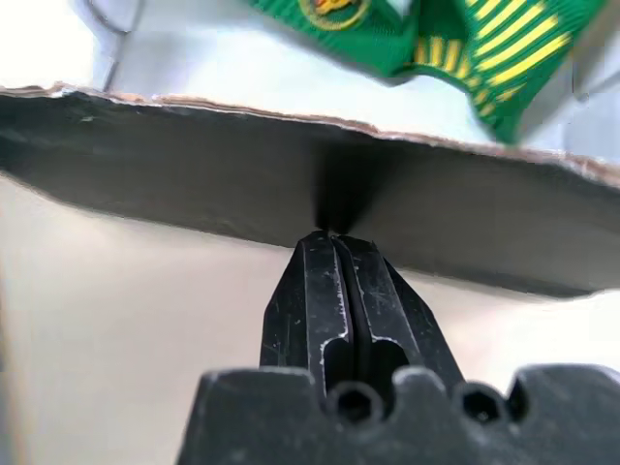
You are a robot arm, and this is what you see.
camera depth of the point at (324,218) (cm) ... 9.5
depth reading for the point at (201,229) (cm) ... 11.6
the point at (567,389) camera range (cm) ... 4.6
line length the point at (567,389) to the point at (309,205) (cm) ... 5.8
the point at (298,169) depth (cm) ... 7.0
the point at (309,205) vs the point at (399,337) closest ... point at (399,337)
